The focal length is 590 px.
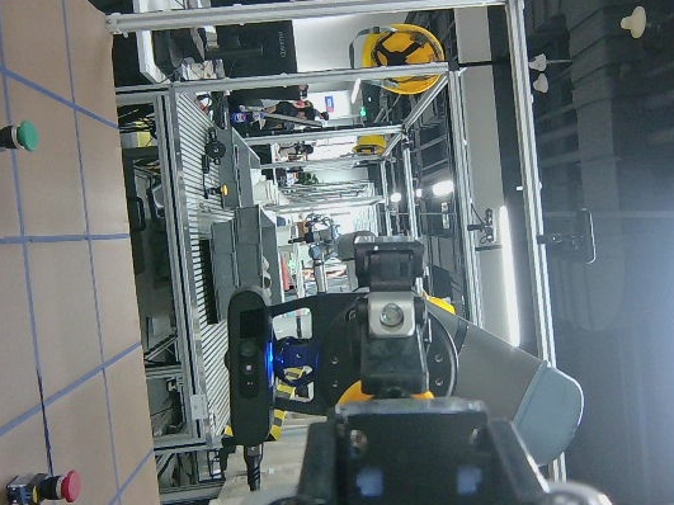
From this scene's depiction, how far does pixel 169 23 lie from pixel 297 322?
107.8 cm

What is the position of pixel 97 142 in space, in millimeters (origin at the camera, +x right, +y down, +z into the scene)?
(-473, -217, 1178)

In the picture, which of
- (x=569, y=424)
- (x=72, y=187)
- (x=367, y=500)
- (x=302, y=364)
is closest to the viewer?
(x=367, y=500)

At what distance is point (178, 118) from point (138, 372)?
0.755 m

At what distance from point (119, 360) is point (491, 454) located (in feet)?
3.877

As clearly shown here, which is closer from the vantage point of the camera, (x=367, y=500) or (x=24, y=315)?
(x=367, y=500)

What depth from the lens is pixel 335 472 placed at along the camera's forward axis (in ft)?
0.450

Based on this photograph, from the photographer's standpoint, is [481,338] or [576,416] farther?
[481,338]

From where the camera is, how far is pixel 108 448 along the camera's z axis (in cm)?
111.2

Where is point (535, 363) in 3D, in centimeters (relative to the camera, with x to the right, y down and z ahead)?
(15.3, 8.6, 44.9)

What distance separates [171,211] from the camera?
1.703m

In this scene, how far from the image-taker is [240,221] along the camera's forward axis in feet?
6.426

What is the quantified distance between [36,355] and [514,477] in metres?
0.890

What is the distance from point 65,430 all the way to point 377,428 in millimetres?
955

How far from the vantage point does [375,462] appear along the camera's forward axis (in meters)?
0.131

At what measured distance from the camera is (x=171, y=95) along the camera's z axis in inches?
66.34

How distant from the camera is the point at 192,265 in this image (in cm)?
174.9

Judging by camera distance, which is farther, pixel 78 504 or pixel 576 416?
pixel 78 504

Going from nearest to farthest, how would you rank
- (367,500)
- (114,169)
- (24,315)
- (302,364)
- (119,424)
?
1. (367,500)
2. (302,364)
3. (24,315)
4. (119,424)
5. (114,169)

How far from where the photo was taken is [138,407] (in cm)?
130.6

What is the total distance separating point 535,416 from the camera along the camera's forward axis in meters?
0.431

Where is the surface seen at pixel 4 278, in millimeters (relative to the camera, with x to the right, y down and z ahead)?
(-444, 35, 805)

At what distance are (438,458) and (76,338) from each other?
100.2cm
